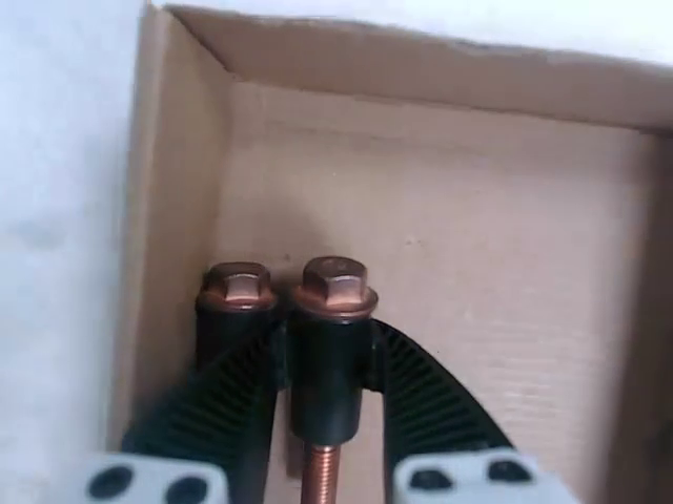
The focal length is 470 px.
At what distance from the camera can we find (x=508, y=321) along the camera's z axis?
0.140 metres

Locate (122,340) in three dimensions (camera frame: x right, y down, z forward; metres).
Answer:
(-0.042, 0.017, 0.090)

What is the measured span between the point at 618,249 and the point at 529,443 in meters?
0.064

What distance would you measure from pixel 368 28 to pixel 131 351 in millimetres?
74

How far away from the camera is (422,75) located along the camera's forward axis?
10.5 centimetres

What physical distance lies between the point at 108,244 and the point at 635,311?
154 millimetres

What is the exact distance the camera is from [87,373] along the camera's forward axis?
0.138 m

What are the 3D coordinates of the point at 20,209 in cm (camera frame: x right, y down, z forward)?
(-8.8, -1.2, 12.9)

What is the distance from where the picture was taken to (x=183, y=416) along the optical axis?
0.090 m

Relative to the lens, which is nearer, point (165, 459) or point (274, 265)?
point (165, 459)

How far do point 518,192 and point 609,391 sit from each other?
68 millimetres

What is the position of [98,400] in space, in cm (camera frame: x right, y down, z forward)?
(-7.3, 4.3, 13.9)

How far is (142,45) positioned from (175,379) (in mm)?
74

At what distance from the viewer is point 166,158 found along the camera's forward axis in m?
0.090

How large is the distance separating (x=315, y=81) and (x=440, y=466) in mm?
90

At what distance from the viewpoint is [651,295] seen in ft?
0.464

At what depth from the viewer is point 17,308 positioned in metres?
0.134

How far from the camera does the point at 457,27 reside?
0.127 m

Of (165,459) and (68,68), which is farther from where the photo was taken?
(68,68)

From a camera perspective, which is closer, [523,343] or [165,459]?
[165,459]

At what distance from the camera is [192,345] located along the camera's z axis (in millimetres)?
122
